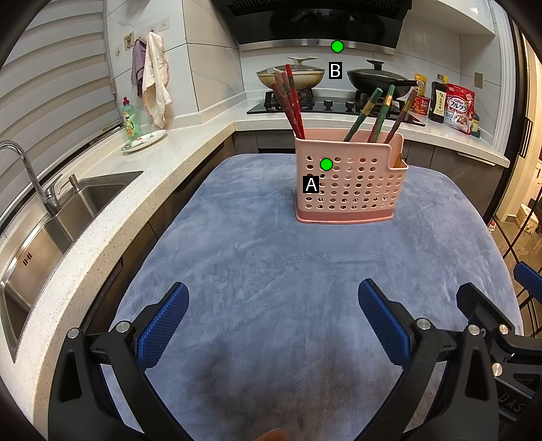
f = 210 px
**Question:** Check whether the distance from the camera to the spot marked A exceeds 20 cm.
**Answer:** yes

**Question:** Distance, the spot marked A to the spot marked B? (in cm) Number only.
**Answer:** 106.0

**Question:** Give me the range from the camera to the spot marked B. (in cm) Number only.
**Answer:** 80.7

